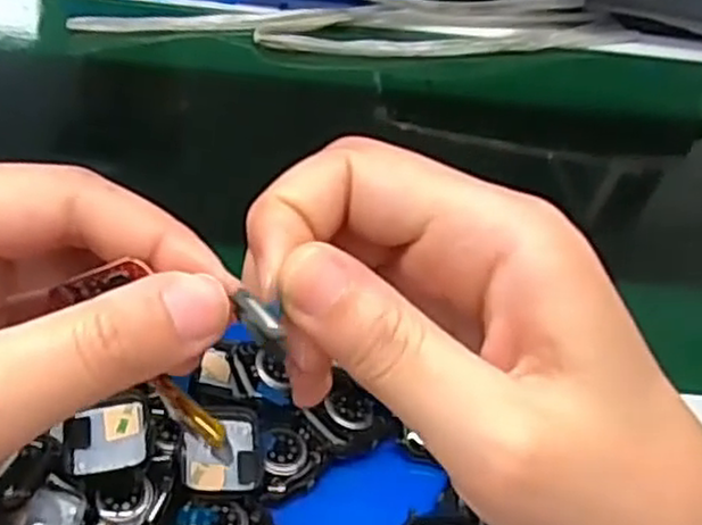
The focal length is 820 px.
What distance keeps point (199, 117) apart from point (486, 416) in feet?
3.577

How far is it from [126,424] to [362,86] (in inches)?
25.66

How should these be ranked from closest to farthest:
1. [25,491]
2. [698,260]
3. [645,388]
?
[645,388] < [25,491] < [698,260]

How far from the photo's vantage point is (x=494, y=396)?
6.14 inches

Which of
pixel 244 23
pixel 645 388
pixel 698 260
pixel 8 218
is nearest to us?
pixel 8 218

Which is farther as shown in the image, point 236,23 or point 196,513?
point 236,23

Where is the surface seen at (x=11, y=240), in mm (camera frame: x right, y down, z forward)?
(-65, -4, 152)

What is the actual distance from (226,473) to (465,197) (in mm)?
228

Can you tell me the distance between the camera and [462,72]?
88.3 cm

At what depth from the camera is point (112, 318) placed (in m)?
0.145

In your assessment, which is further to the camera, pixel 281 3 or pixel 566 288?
pixel 281 3

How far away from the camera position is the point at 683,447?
172 mm

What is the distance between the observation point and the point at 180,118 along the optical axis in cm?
119.5

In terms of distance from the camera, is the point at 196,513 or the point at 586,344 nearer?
the point at 586,344

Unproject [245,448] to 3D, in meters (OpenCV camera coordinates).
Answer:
(-0.048, 0.084, 0.365)

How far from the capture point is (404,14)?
29.41 inches

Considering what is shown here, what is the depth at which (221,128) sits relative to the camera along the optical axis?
1.187 m

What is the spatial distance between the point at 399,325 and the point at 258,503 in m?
0.218

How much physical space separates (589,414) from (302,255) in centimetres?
6.2

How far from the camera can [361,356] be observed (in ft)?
0.534

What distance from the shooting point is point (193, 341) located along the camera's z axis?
15.7 centimetres

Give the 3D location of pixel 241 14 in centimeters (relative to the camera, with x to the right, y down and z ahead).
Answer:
(-9.6, -21.7, 71.0)

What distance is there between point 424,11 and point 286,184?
61.7 centimetres
